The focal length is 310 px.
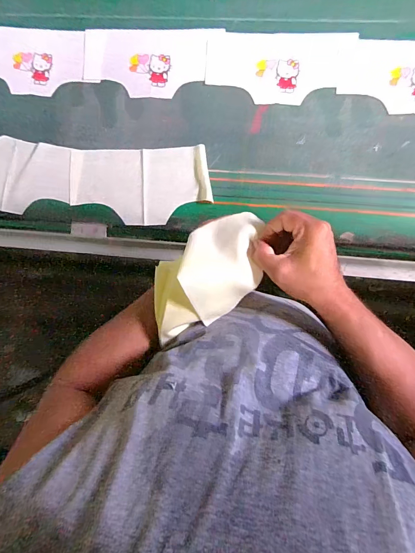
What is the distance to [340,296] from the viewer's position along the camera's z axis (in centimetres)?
36.1

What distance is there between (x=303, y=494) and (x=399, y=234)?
62.0 cm

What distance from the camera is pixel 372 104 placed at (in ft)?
1.912

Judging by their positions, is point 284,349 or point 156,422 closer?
point 156,422

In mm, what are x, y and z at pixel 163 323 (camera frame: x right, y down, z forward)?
(-58, 61, 402)

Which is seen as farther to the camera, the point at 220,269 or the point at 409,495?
the point at 220,269

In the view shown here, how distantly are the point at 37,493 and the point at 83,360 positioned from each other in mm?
192

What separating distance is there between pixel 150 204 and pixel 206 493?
1.668 feet

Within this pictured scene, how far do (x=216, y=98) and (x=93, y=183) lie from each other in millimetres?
301

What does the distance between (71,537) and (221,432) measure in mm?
129

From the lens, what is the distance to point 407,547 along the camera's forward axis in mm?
209

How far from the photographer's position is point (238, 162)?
2.009 feet

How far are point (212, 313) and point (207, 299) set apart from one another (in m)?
0.028

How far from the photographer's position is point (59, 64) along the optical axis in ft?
2.104

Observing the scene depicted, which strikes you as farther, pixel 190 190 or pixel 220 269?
pixel 190 190

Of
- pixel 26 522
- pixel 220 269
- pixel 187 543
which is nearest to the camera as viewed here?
pixel 187 543

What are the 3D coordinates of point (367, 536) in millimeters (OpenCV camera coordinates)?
(110, 179, 212)

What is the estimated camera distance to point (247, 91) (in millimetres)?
601

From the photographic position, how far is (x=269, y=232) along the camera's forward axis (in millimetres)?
396

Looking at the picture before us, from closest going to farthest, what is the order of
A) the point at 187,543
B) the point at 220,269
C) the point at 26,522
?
the point at 187,543 < the point at 26,522 < the point at 220,269

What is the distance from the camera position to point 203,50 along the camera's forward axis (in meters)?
0.610

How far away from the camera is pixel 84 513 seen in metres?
0.224

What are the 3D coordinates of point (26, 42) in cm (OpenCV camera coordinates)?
(-37.8, -48.9, 64.3)
